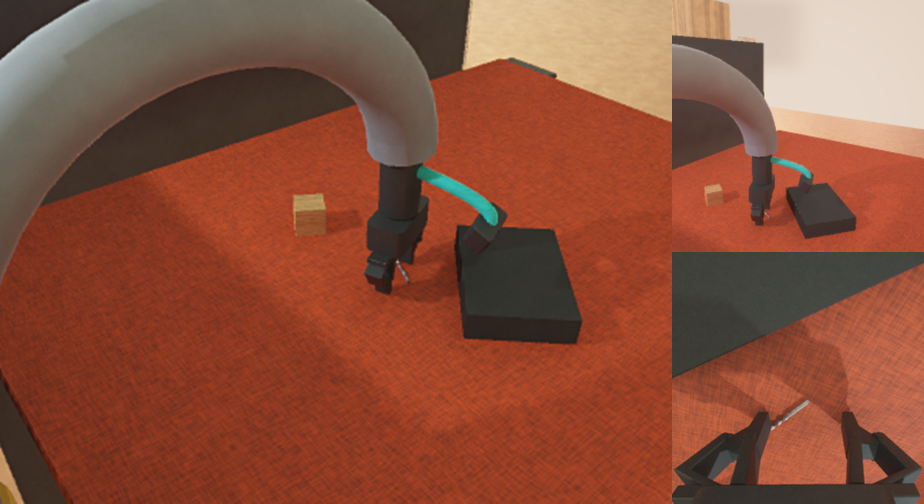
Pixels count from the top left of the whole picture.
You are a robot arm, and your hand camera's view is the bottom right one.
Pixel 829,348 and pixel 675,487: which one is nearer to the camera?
pixel 829,348
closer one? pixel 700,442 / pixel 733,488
The closer one is pixel 733,488.
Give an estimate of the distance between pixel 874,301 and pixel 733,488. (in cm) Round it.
Close to 11 cm.
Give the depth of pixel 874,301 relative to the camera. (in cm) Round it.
That's 8 cm.
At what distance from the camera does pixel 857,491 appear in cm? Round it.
Approximately 6 cm.
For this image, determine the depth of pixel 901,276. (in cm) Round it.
About 7 cm.
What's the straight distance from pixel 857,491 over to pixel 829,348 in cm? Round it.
roughly 7 cm
